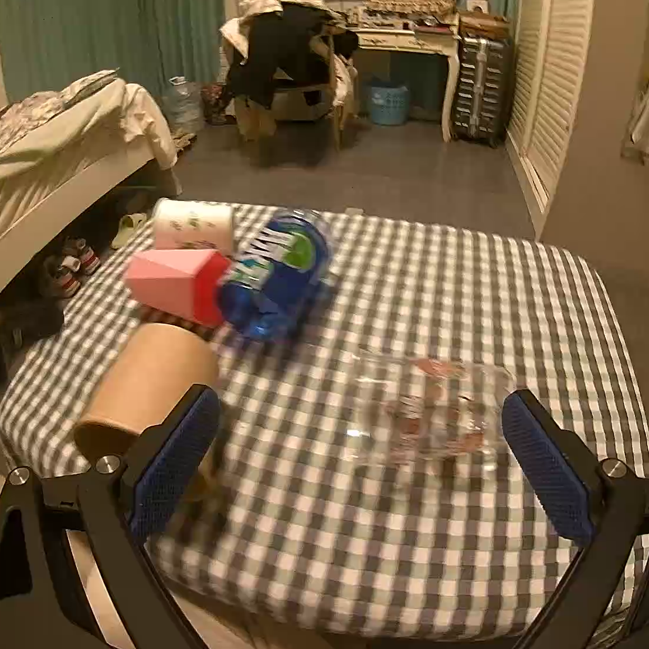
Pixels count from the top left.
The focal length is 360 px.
Do you know how wide the blue bottle near x=269, y=284 is? No need to be exact.
Answer: 7 cm.
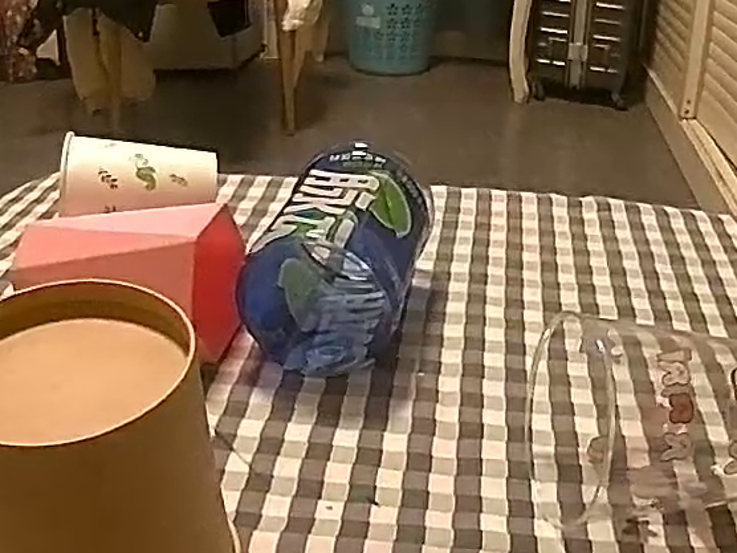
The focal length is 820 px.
Do you know how wide the bottle near x=321, y=289 is? No need to be exact.
Answer: 6 cm.
